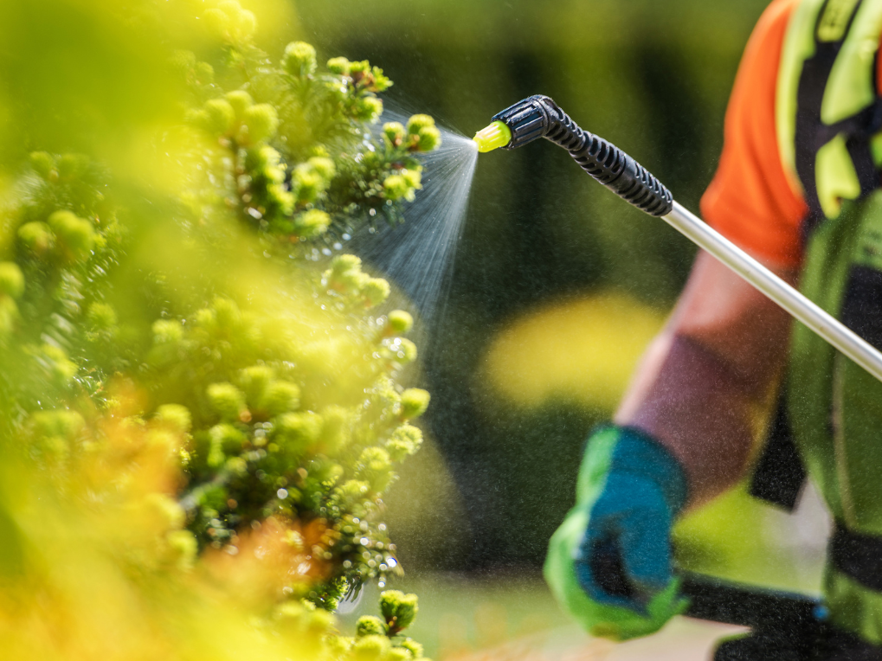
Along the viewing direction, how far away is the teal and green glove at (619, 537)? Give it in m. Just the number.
0.649
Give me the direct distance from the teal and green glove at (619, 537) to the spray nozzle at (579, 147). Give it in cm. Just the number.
32.5
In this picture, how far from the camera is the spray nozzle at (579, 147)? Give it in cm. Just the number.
44.1
